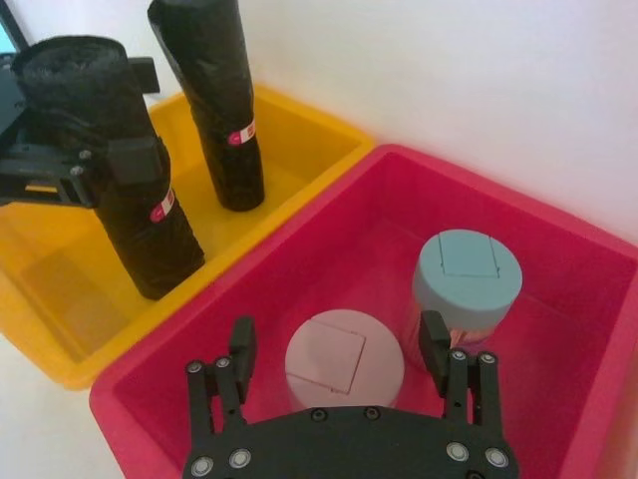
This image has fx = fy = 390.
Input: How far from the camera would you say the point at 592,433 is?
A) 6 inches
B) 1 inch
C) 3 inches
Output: A
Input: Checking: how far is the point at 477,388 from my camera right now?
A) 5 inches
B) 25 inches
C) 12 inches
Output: A
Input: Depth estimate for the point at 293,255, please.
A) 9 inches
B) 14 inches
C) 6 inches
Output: A
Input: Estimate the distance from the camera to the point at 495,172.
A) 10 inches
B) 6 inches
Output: A
